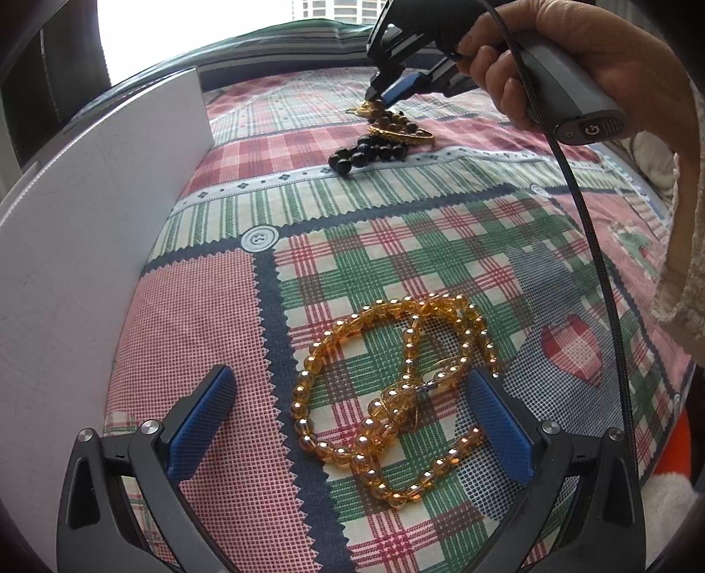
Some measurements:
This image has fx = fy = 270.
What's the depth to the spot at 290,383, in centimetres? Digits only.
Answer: 10.8
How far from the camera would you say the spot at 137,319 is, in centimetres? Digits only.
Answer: 11.9
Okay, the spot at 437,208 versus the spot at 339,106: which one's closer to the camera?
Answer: spot at 437,208
